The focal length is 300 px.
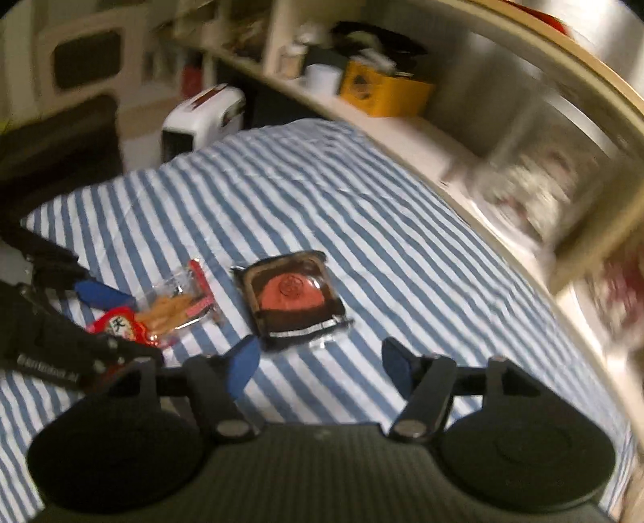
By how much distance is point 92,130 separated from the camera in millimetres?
397

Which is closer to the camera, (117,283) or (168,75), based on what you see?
(117,283)

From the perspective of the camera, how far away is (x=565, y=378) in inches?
10.44

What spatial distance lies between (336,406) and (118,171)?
2.016 ft

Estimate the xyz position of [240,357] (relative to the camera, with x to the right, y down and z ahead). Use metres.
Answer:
(-0.031, 0.032, 0.110)

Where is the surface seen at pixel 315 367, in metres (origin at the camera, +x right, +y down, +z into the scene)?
(-0.004, 0.073, 0.229)

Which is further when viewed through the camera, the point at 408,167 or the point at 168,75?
the point at 168,75

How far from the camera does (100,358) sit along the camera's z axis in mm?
124

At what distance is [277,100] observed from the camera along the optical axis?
0.59m

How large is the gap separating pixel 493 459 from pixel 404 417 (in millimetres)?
24

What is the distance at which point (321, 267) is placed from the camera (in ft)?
0.81

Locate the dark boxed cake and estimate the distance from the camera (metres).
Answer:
(291, 295), 0.229 metres

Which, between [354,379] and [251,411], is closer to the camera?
[251,411]

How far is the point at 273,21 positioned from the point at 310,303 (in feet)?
2.03

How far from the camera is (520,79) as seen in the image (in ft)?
1.40

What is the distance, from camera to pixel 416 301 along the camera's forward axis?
0.28 metres

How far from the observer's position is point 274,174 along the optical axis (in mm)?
333

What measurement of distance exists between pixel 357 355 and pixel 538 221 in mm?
322
